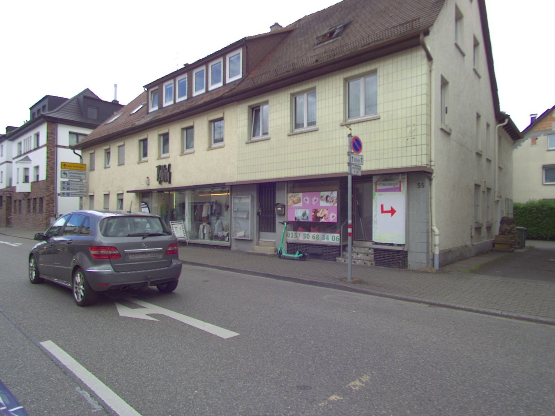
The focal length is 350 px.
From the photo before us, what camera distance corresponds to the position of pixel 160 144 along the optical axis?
17097 mm

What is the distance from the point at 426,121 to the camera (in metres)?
8.92

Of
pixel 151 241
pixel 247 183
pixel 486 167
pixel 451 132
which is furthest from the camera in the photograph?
pixel 486 167

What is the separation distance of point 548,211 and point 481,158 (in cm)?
2018

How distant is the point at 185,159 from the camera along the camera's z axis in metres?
15.4

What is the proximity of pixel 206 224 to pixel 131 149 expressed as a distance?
6.76 meters

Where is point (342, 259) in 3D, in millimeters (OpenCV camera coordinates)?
(1894, 1475, 10223)

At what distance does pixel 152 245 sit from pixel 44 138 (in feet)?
99.0

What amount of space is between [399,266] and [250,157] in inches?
253

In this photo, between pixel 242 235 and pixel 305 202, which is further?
pixel 242 235

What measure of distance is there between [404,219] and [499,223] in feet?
37.0

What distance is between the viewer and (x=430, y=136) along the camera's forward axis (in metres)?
9.02

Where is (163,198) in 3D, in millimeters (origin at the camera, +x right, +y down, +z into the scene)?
(-5969, -461, 17789)

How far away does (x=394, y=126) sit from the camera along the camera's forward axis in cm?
936

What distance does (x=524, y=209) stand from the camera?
29.8 m

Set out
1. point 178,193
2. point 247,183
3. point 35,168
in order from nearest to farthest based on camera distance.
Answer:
point 247,183 < point 178,193 < point 35,168

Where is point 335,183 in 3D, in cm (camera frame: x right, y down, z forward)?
(175, -73, 1063)

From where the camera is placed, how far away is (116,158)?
20000 mm

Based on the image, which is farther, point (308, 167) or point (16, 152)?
point (16, 152)

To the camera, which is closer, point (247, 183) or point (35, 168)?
point (247, 183)

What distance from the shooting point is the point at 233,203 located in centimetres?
1325

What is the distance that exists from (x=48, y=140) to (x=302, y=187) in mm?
26225

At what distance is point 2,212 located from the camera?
125ft
